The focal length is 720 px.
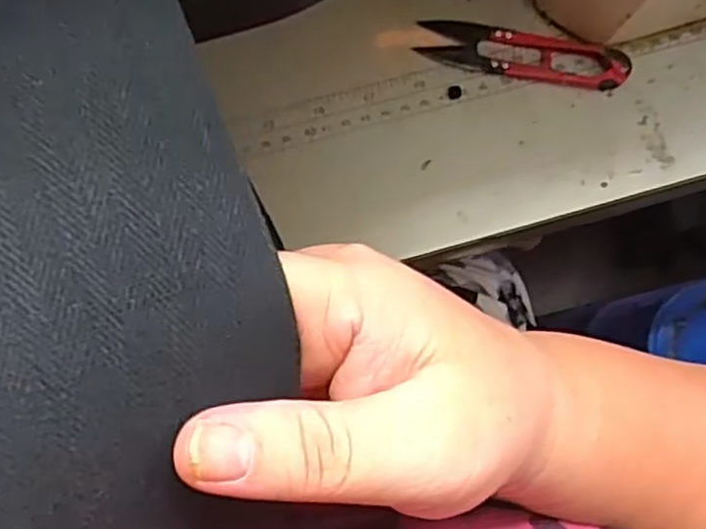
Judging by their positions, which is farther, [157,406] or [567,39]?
[567,39]

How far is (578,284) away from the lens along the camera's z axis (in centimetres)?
132.5

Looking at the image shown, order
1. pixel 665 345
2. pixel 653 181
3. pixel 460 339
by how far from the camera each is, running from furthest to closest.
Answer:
pixel 665 345
pixel 653 181
pixel 460 339

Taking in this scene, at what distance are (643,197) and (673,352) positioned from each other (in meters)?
0.20

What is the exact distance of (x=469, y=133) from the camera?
0.36 m

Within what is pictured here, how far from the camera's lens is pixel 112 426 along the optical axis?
138mm

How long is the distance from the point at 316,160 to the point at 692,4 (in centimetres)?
19.0

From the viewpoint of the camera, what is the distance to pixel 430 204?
1.177 ft

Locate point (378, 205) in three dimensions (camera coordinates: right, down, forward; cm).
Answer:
(1.3, -2.7, 35.8)

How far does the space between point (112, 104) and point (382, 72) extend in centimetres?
23.0

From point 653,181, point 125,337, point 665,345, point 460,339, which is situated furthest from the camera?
point 665,345

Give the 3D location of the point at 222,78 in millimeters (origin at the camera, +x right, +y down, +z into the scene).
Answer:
(-62, -86, 358)

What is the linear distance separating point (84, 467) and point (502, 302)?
0.37 metres

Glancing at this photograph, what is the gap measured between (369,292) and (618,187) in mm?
239

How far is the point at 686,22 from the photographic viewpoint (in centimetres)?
36.7

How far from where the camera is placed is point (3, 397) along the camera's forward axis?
12.9 centimetres

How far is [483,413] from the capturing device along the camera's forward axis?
0.16 m

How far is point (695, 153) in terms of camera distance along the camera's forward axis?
1.198 feet

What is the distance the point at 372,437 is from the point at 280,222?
0.705ft

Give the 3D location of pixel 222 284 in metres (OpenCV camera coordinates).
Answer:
(-0.027, 0.005, 0.150)

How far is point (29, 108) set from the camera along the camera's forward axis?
5.85 inches

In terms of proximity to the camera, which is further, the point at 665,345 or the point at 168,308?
the point at 665,345

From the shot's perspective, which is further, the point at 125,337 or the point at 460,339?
the point at 460,339
